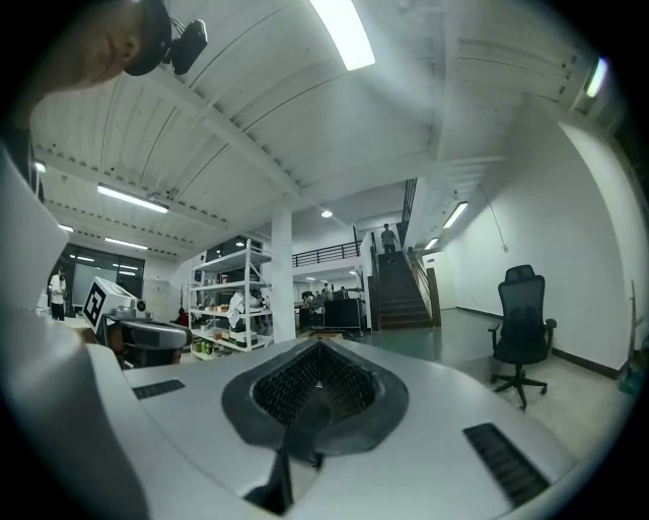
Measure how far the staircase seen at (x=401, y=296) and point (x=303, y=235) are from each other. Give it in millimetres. 6930 mm.
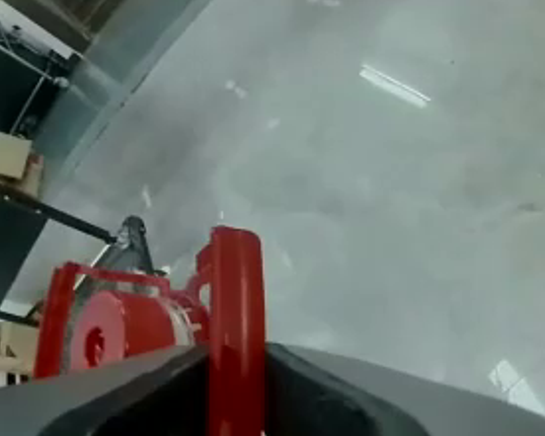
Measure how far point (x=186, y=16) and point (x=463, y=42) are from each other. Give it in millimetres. 831 mm.
